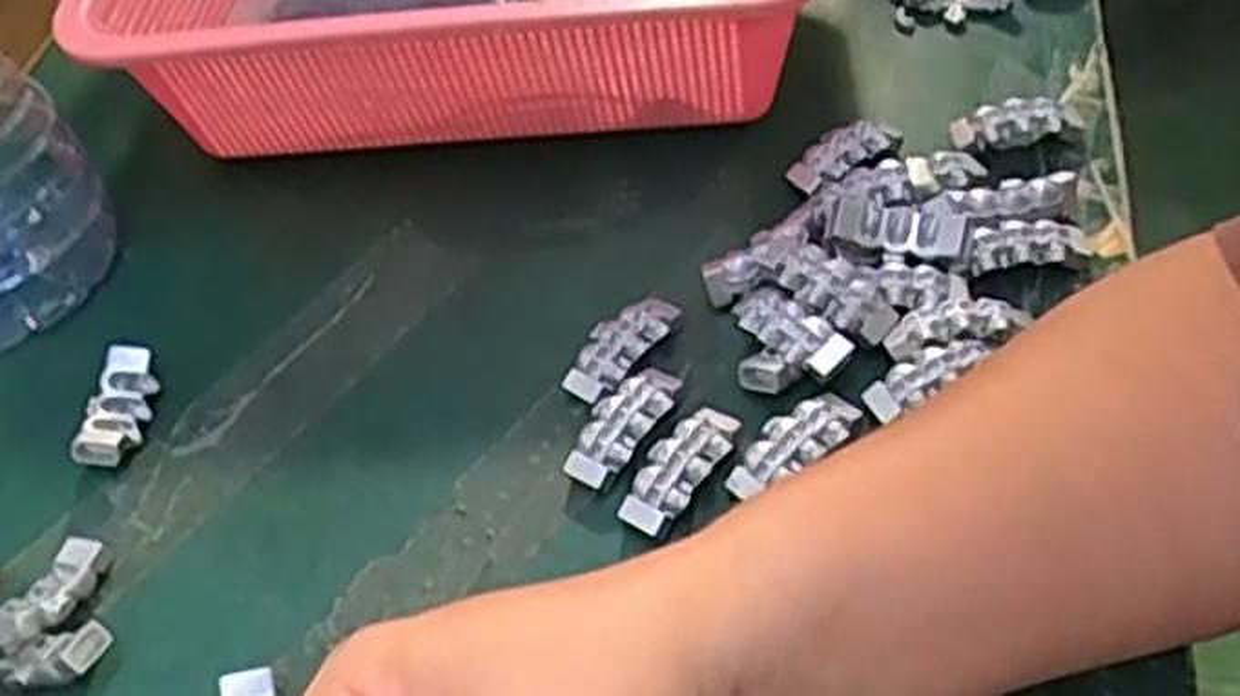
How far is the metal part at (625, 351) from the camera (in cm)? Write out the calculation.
Endpoints: (568, 393), (663, 299)
Physical span ≈ 4.5 cm
Apparent span = sqrt((663 - 568)^2 + (393 - 299)^2) = 134 px
Focal length ≈ 1190 px
Depth = focal length * physical span / apparent span = 1190 * 4.5 / 134 = 40.0 cm
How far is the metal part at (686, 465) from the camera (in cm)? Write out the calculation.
Endpoints: (721, 412), (630, 526)
Physical span ≈ 4.5 cm
Apparent span = sqrt((721 - 630)^2 + (526 - 412)^2) = 146 px
Depth = focal length * physical span / apparent span = 1190 * 4.5 / 146 = 36.7 cm
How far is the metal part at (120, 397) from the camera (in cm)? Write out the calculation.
Endpoints: (145, 345), (97, 467)
Physical span ≈ 4.6 cm
Apparent span = sqrt((145 - 97)^2 + (467 - 345)^2) = 131 px
Depth = focal length * physical span / apparent span = 1190 * 4.6 / 131 = 41.8 cm
